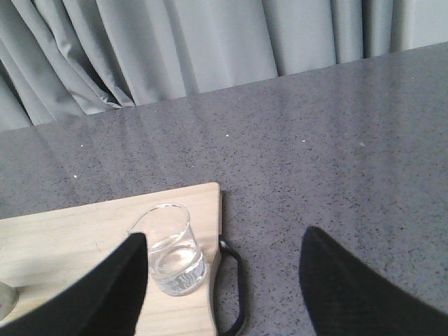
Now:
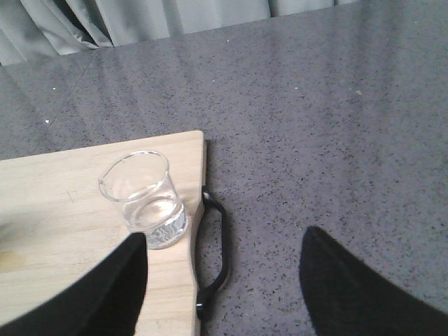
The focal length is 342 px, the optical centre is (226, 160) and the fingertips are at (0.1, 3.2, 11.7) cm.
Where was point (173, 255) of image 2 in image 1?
[194, 301]
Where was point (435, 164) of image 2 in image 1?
[437, 211]
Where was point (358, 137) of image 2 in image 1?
[363, 186]
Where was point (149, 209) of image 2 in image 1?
[171, 257]
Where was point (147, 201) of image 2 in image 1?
[169, 250]
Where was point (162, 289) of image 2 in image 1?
[185, 334]
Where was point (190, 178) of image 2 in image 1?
[207, 227]
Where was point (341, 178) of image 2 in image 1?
[349, 225]
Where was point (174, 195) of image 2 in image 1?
[194, 244]
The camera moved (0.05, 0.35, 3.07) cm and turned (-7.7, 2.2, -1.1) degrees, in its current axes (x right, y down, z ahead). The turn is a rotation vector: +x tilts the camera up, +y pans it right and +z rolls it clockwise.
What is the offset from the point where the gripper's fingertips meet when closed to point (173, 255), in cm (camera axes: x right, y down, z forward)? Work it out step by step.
Match in image 1: (194, 301)
Lens distortion: small
Corrected for the turn = (194, 301) rotated by (7.7, -2.2, 1.1) degrees = (180, 250)
Shift in x = 180 - 173 = 7 px, too small to triangulate
Depth by eye: about 25.1 cm
Right of the camera = (x - centre x) * depth / focal length = (173 - 226) * 25.1 / 342 = -3.9 cm
Down from the camera = (y - centre y) * depth / focal length = (255 - 160) * 25.1 / 342 = 7.0 cm
From the fingertips = (right, down, depth) - fingertips = (-3.9, 7.0, 25.1) - (0.1, 3.2, 11.7) = (-4.0, 3.8, 13.4) cm
Between the fingers? no
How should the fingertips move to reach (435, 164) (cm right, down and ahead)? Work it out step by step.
Match in image 1: (437, 211)
Lens distortion: small
Corrected for the turn = (437, 211) rotated by (7.7, -2.2, 1.1) degrees = (416, 168)
Shift in x = 416 - 435 = -19 px
Pixels from centre = 416 - 226 = 190 px
Depth = (focal length * move right - pixels from centre * move ahead) / shift = (342 * 0.05 - 190 * 3.07) / (-19) = (17.1 - 583.3) / (-19) = -566.2 / (-19) = 29.8 cm
Right of the camera: about 18.0 cm
Down from the camera: about 0.3 cm
From the fingertips = (right, down, depth) - fingertips = (18.0, 0.3, 29.8) - (0.1, 3.2, 11.7) = (17.9, -2.9, 18.1) cm
Between the fingers? no
